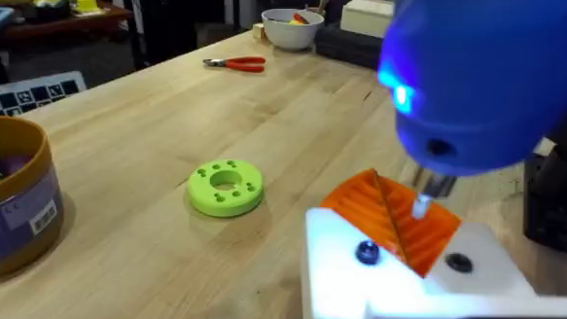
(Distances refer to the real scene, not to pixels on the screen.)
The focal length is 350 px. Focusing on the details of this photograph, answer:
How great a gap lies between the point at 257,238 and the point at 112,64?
3231mm

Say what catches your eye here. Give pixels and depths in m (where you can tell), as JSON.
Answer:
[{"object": "tan bucket", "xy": [9, 203], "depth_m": 0.286}, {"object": "green ring", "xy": [227, 187]}]

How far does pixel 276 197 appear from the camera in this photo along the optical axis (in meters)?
0.430

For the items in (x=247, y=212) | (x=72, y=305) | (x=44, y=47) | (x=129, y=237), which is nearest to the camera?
(x=72, y=305)

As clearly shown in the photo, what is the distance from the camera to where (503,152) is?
0.080 meters

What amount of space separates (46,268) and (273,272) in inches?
8.33

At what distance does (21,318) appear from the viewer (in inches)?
11.43

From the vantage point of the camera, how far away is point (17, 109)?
1348 millimetres

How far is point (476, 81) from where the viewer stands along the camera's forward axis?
6.8 centimetres

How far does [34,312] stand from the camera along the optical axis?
0.295 metres

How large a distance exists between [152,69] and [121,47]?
316.8cm

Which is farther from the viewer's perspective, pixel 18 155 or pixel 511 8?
pixel 18 155

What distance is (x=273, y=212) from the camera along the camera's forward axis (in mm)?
409

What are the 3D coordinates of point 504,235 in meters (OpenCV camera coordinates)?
(0.252, 0.087, 0.399)

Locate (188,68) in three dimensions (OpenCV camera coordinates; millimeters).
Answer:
(-199, -190, 751)

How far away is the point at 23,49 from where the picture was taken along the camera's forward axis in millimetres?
3281

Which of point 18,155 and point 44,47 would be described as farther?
point 44,47

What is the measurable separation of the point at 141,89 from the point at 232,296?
18.48 inches
